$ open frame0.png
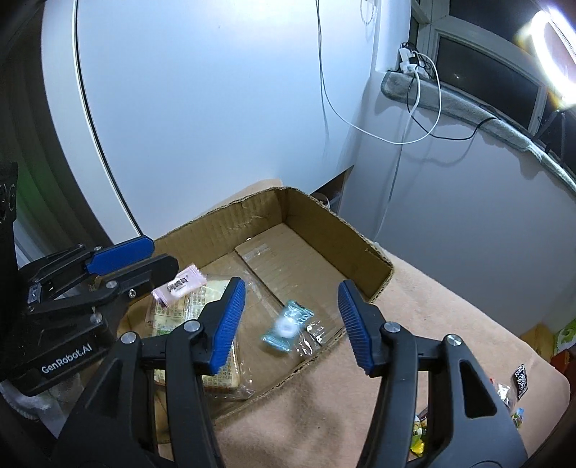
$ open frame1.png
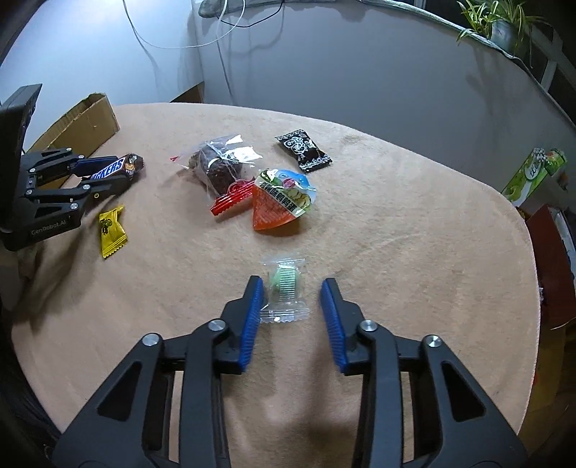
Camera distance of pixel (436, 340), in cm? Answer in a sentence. Relative to the camera, pixel (436, 340) sits at a depth of 6.2 cm.
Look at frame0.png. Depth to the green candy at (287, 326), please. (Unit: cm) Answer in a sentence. By my estimate, the green candy at (287, 326) is 19.1 cm from the camera.
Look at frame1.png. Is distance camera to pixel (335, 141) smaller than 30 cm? yes
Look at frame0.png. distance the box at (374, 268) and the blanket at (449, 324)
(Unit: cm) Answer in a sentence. Measured point to point, the box at (374, 268) and the blanket at (449, 324) are 13.0 cm apart.
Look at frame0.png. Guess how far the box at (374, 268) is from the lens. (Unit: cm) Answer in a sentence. Measured from the camera, the box at (374, 268) is 19.5 cm away.
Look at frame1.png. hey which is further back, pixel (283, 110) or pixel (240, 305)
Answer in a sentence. As for pixel (283, 110) and pixel (240, 305), the farther away is pixel (283, 110).
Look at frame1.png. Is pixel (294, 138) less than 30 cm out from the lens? yes
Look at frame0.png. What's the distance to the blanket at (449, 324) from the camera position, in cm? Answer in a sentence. The blanket at (449, 324) sits 19.1 cm from the camera.
